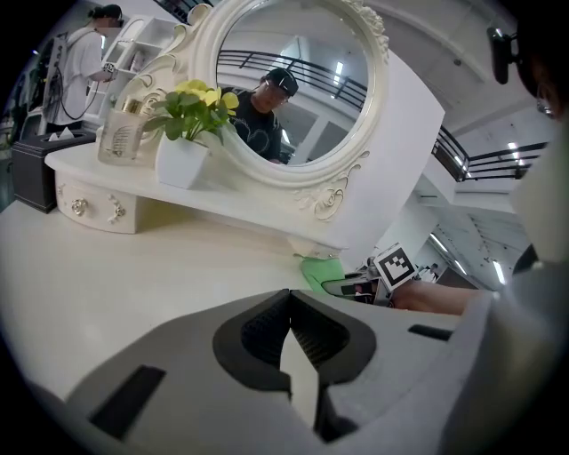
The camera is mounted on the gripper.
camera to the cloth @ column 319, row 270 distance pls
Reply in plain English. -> Around 30.6 cm.
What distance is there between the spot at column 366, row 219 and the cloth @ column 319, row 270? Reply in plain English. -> I'd say 44.4 cm.
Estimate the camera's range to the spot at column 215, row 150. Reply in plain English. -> The depth is 23.0 cm.
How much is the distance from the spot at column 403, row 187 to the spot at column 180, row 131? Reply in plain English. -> My estimate is 92.1 cm.
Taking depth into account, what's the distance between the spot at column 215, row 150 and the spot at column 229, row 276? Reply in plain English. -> It comes to 24.1 cm.
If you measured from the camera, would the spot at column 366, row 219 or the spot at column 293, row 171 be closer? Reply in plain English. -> I'd say the spot at column 293, row 171.
